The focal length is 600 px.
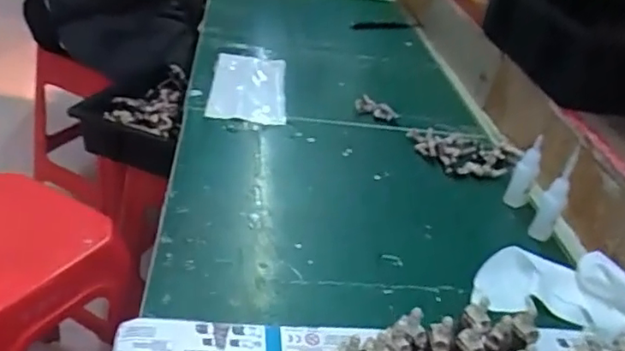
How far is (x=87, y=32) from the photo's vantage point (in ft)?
4.350

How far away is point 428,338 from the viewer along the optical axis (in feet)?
1.347

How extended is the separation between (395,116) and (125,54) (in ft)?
2.730

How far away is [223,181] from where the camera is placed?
60.9cm

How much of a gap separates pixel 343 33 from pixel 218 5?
23.2cm

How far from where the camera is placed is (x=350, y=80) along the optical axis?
871 millimetres

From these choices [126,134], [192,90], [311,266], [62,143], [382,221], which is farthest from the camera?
[62,143]

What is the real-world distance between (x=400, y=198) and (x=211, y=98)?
0.926ft

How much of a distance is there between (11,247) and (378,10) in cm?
77.6

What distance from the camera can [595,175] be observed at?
23.54 inches

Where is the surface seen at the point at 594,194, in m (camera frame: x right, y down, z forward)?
(0.286, 0.020, 0.605)

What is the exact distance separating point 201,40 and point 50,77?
2.233ft

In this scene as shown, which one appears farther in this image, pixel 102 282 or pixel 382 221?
pixel 102 282

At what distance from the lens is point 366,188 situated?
63.9 centimetres

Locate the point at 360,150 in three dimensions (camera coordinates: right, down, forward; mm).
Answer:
(58, -30, 711)

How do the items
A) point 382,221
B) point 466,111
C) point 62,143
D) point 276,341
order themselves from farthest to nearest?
point 62,143
point 466,111
point 382,221
point 276,341

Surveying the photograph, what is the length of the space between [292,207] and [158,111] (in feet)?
1.934

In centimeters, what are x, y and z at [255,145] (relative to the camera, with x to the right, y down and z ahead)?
(-6.5, -3.5, 68.0)

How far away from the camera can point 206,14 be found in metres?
1.015

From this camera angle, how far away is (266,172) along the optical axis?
636 mm

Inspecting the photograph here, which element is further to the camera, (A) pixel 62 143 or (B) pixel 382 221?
(A) pixel 62 143

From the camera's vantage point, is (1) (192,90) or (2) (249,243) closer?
(2) (249,243)

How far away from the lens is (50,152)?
1.604 metres
